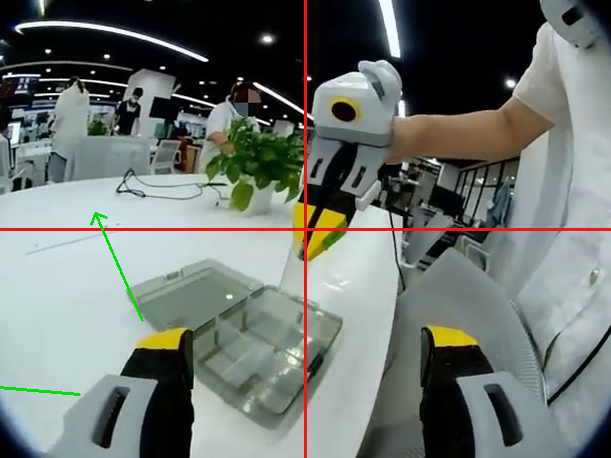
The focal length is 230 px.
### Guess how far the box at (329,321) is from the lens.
~263 millimetres

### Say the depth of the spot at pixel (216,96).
~4610 millimetres

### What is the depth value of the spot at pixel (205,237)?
~483 millimetres

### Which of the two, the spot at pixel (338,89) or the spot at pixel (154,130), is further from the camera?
the spot at pixel (154,130)

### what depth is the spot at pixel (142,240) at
~378 millimetres

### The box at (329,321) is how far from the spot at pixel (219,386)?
~156 millimetres

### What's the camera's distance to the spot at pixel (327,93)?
~169 millimetres

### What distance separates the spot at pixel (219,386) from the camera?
~147 millimetres

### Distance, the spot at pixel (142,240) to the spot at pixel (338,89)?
~445 millimetres

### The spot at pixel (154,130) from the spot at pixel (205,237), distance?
~3648 millimetres

